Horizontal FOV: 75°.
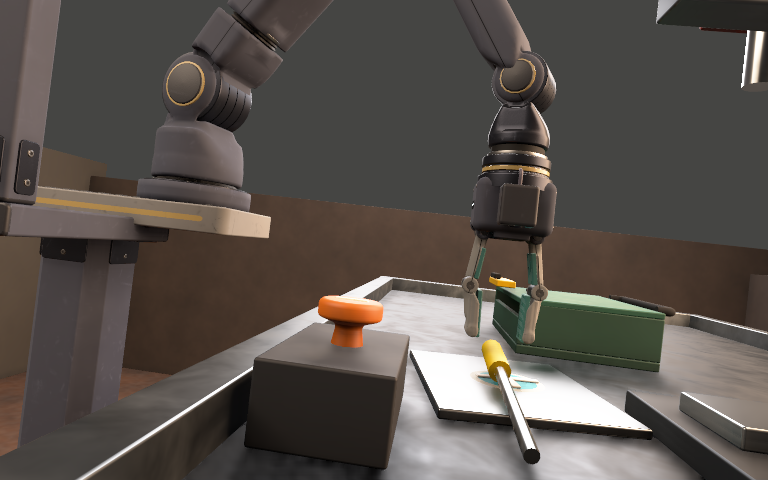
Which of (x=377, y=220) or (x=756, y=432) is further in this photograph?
(x=377, y=220)

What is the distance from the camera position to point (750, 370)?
2.414 ft

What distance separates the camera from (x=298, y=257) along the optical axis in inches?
122.63

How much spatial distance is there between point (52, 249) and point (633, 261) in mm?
2966

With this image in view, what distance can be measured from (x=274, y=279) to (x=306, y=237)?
1.083 feet

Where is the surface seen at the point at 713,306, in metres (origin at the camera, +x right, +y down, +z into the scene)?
(1.881, 0.380, 2.868)

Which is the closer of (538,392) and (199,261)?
(538,392)

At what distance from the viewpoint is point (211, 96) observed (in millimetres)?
582

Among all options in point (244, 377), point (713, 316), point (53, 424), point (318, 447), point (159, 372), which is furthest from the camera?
point (159, 372)

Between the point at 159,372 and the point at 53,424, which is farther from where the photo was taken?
the point at 159,372

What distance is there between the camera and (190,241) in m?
3.19

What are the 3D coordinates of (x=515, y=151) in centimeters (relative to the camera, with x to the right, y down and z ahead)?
(11.9, -8.0, 45.3)

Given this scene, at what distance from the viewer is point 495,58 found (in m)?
0.46

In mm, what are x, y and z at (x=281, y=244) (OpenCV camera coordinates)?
(-638, 28, 3128)

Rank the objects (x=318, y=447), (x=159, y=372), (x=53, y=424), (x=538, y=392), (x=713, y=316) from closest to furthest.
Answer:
(x=318, y=447)
(x=538, y=392)
(x=53, y=424)
(x=713, y=316)
(x=159, y=372)

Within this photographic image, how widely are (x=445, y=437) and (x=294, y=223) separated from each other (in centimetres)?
286.8

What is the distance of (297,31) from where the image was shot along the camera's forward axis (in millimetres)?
616

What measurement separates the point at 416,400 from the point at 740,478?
210 mm

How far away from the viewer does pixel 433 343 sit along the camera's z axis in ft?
2.15

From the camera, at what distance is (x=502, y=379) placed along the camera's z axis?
1.348ft

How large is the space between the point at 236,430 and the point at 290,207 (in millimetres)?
2889

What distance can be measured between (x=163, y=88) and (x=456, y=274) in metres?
2.54

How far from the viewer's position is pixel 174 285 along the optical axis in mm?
3191
